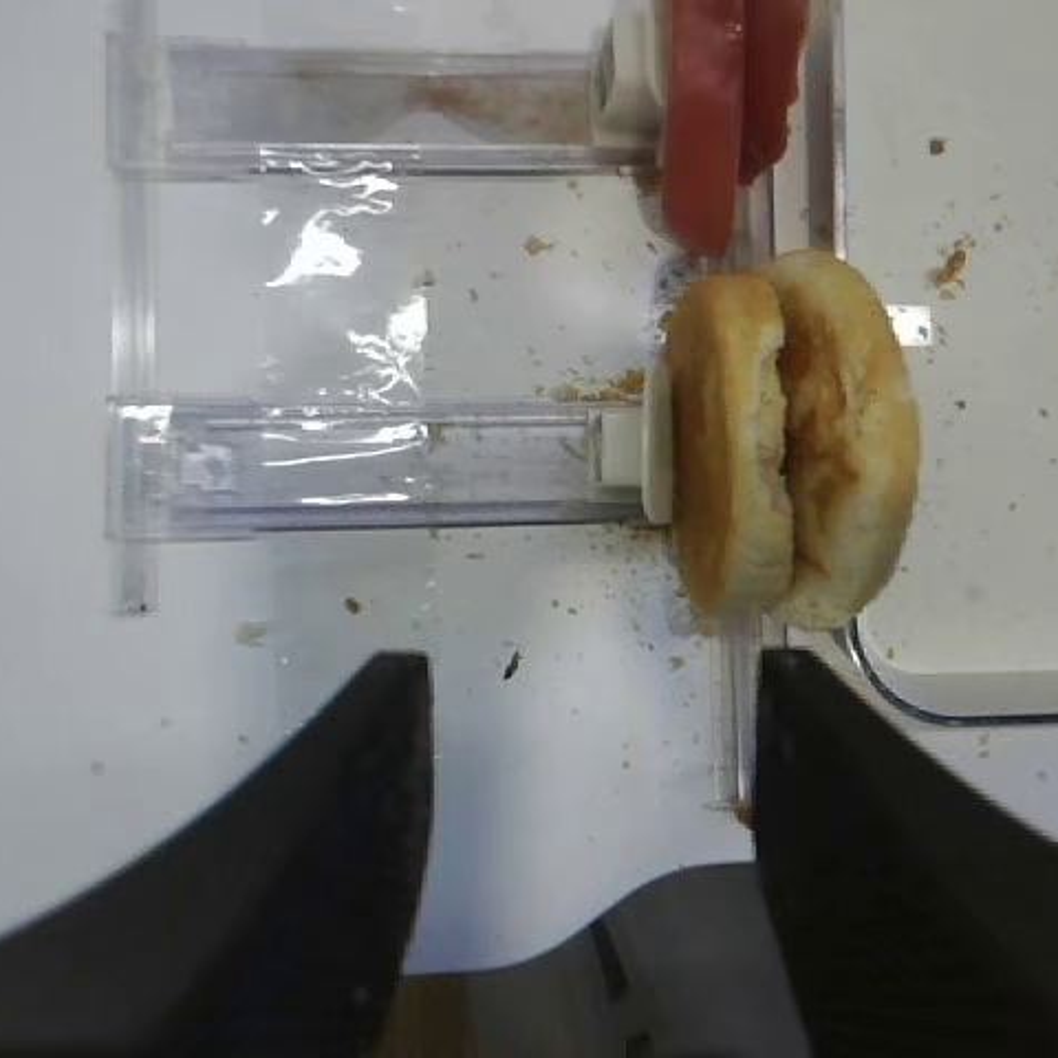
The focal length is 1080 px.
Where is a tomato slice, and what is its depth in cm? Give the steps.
Pixel: (695, 192)
Edge pixels: (666, 124), (741, 128)
Apparent size = sqrt((741 - 666)^2 + (128 - 124)^2) = 75 px
Actual size: about 1.8 cm
Depth = focal length * actual size / apparent size = 1080 * 1.8 / 75 = 25.9 cm
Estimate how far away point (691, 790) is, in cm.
31.0
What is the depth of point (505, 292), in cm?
31.2
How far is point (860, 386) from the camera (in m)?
0.219
